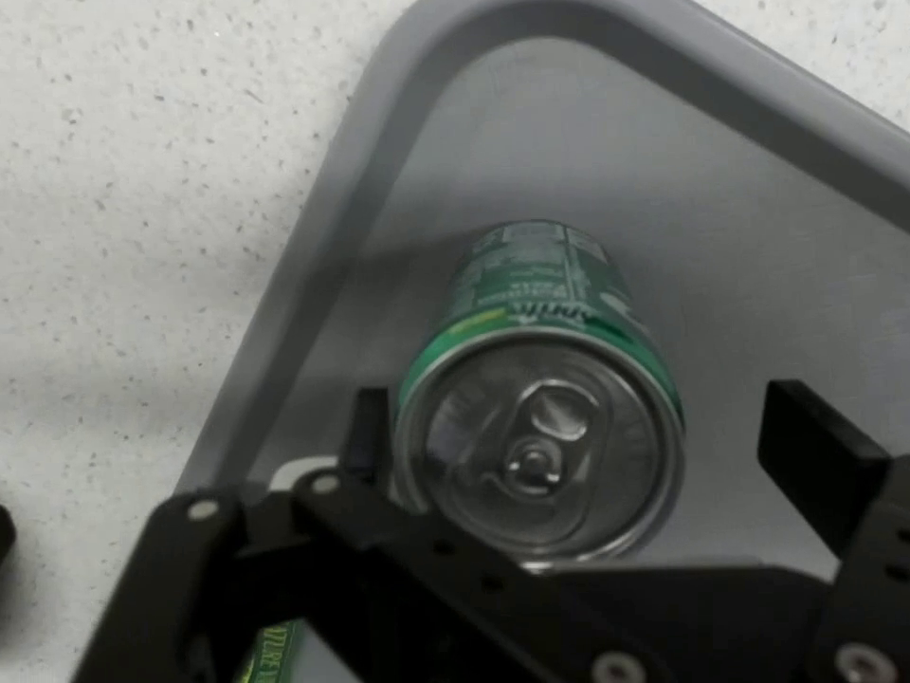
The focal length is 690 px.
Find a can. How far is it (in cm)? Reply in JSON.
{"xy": [538, 420], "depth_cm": 12.5}
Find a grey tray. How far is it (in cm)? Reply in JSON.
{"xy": [816, 248], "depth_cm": 21.1}
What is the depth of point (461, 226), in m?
0.221
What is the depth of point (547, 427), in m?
0.126
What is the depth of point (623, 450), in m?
0.127
